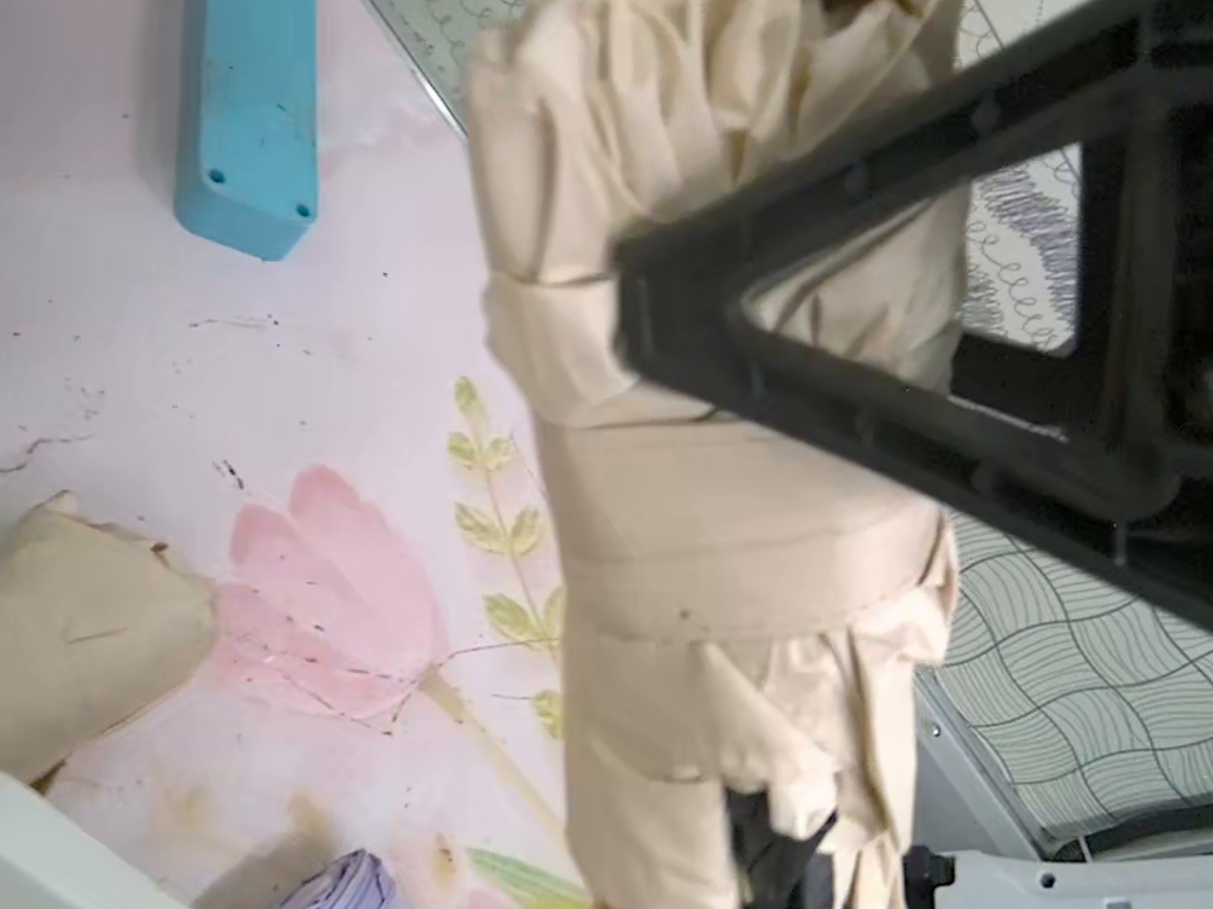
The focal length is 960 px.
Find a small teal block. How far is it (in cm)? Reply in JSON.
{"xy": [243, 187], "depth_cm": 40.9}
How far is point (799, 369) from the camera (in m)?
0.121
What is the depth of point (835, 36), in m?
0.129
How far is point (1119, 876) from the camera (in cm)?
33.9
